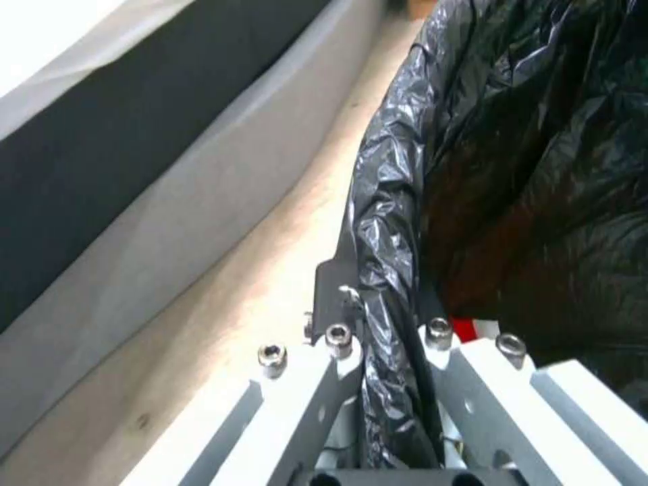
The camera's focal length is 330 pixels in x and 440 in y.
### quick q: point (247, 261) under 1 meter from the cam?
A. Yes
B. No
A

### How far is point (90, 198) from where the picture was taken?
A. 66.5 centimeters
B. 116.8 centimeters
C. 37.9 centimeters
C

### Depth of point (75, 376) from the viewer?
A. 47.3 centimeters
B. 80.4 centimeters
A

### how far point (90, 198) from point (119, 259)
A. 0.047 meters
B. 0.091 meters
B

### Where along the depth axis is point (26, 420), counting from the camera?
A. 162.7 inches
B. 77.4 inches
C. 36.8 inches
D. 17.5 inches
D

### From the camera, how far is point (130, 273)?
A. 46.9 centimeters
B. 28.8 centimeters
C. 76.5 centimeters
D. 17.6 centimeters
A

